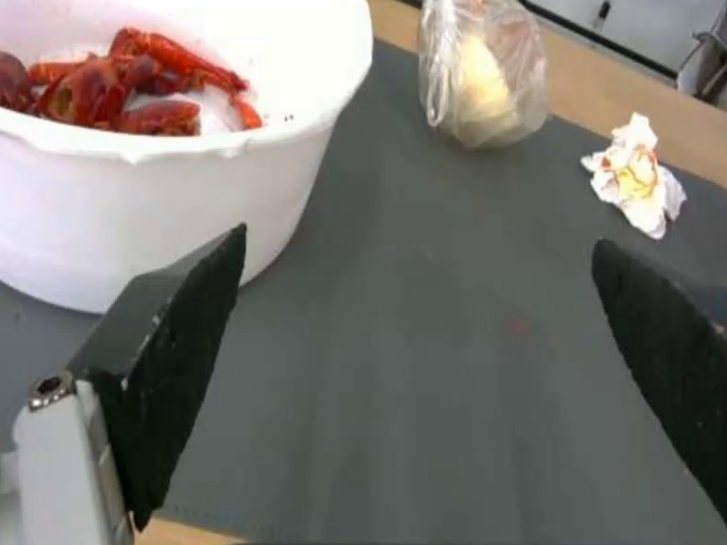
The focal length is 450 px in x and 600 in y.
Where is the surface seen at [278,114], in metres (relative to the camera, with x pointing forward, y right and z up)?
(0.298, -0.056, 0.078)

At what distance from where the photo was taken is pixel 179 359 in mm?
95

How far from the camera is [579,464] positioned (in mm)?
236

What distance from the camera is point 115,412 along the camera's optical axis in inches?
3.00

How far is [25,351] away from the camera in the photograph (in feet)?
0.63

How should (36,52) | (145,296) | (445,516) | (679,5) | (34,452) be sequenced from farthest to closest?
(679,5), (36,52), (445,516), (145,296), (34,452)

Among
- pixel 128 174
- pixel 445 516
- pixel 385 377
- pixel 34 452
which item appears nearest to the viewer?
pixel 34 452

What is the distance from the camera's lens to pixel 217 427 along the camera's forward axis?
19.6cm

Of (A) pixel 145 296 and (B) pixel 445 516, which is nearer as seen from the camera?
(A) pixel 145 296

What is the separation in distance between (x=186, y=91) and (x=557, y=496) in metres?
0.29

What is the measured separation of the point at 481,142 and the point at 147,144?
0.945 ft

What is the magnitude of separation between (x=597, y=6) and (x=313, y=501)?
380.8 cm

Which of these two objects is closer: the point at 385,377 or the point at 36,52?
the point at 385,377

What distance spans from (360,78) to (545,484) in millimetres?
173

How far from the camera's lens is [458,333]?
26.6 centimetres

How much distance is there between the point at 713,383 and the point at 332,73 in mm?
215

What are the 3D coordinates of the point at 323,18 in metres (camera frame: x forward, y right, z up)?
(0.272, -0.024, 0.115)

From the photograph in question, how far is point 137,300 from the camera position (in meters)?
0.09

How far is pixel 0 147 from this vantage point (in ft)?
0.46

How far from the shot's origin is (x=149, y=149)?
0.14 metres

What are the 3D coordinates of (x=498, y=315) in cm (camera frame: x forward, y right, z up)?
(28.4, 8.5, -2.1)

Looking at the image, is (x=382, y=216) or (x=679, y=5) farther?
(x=679, y=5)

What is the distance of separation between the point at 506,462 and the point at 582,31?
3.68 m
